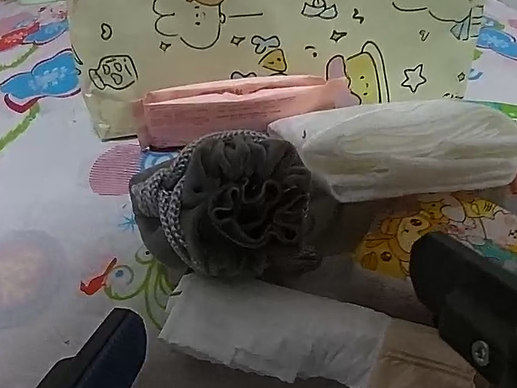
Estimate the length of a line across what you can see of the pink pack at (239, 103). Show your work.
True size ≈ 9.9 cm
Opposite edges: (137, 125), (346, 82)
Size in the image = √((346 − 137)² + (125 − 82)²) = 213 px
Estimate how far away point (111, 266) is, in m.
0.139
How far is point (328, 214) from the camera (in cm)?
12.3
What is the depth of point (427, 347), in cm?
9.9
